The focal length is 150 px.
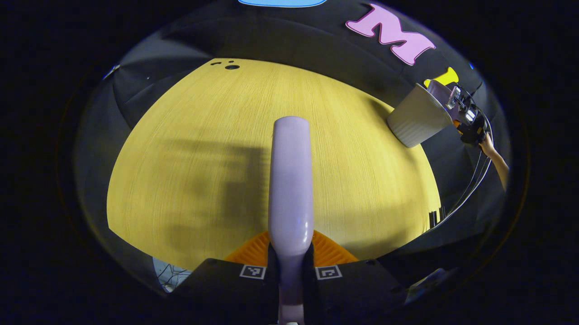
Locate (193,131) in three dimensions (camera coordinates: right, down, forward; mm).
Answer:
(-193, -79, 237)

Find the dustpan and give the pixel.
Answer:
(441,90)

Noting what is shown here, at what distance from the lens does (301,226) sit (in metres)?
0.103

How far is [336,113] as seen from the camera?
38.0cm

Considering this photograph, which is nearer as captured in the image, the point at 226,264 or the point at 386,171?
the point at 226,264

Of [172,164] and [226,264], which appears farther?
[172,164]

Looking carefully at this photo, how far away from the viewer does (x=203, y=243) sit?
0.152 metres

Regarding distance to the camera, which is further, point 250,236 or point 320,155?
point 320,155

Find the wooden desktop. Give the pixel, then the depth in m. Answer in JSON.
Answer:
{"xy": [190, 148], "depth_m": 0.219}

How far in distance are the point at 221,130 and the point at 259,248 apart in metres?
0.246

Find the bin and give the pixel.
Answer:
(417,117)

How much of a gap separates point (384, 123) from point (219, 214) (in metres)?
0.606

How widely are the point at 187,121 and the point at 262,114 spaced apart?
17.4 centimetres

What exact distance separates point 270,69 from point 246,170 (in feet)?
1.570

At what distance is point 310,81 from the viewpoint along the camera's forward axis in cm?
45.3

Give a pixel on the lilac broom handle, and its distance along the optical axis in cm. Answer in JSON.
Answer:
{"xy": [291, 181], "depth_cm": 11.8}

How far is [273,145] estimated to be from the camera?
5.36 inches

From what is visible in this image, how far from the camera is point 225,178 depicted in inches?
8.44

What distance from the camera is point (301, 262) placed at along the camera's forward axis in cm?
9.1

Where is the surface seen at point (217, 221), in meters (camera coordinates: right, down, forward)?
(-0.104, 0.092, 0.177)

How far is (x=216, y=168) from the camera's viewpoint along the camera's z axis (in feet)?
0.714
